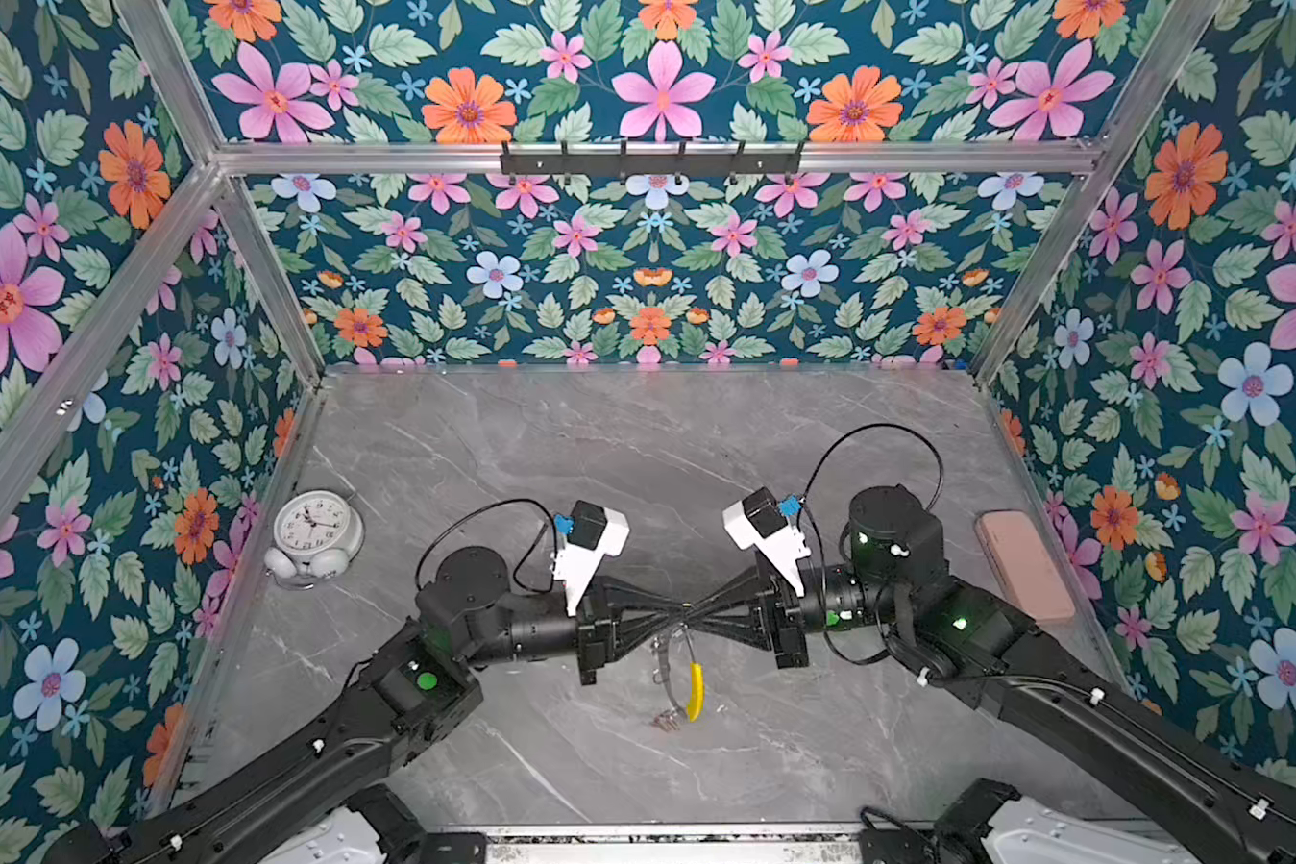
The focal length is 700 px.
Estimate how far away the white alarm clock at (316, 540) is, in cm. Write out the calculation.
Actual size ≈ 13.7 cm
Opposite edges: (299, 587), (333, 492)
Size in pixels = √((333 − 299)² + (587 − 492)²) = 101 px
Distance = focal length × actual size ÷ size in pixels = 700 × 13.7 ÷ 101 = 95.0 cm
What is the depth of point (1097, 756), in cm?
48.5
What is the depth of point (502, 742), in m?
0.847
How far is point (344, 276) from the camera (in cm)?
111.6
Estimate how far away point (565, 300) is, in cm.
116.2
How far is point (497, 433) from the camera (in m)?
1.150
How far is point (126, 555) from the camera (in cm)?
82.9
